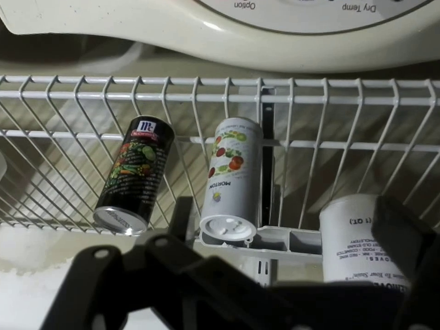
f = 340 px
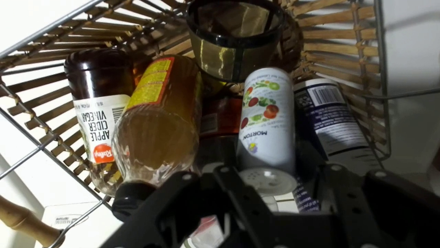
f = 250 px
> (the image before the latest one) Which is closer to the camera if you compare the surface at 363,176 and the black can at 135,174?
The black can at 135,174
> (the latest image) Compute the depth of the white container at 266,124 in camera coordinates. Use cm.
16.7 cm
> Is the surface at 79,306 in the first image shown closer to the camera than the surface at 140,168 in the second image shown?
Yep
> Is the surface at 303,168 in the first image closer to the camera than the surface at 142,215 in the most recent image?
Nope
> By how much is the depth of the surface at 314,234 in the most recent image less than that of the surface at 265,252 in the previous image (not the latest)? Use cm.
35.5 cm
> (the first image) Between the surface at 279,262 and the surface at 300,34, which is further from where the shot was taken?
The surface at 279,262
